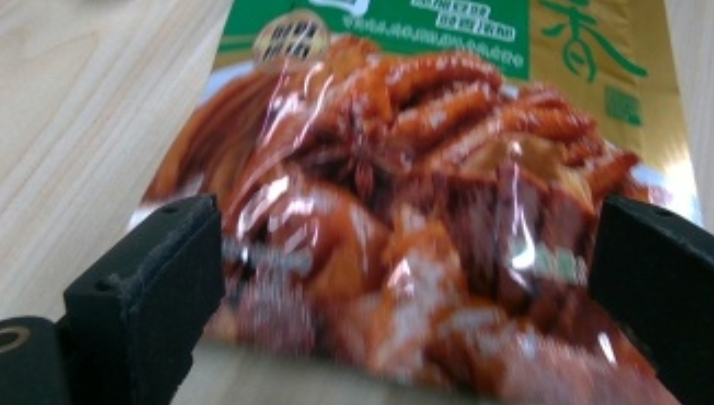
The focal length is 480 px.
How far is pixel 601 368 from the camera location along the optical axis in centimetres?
12.5

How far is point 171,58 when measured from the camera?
15.8 cm

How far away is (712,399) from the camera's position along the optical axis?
0.068 m

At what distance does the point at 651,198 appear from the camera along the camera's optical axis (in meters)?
0.148

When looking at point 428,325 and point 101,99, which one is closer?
point 428,325

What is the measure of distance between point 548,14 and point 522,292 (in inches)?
4.19

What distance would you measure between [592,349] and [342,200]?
0.078m

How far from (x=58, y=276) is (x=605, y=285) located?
0.431 feet

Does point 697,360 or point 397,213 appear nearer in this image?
point 697,360

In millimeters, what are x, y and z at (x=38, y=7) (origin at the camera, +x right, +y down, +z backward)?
(-108, -66, -161)

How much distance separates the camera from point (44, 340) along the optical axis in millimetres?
60

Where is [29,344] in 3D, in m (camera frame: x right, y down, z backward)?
(-0.040, 0.017, -0.059)

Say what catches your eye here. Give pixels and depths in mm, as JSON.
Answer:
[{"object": "pouch", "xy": [428, 202], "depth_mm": 134}]

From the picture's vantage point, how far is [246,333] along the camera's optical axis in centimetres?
12.3

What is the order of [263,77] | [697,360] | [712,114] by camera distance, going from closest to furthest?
[697,360]
[263,77]
[712,114]

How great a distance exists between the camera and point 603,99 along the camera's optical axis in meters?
0.158

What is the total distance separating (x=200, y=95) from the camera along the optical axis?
0.151 meters
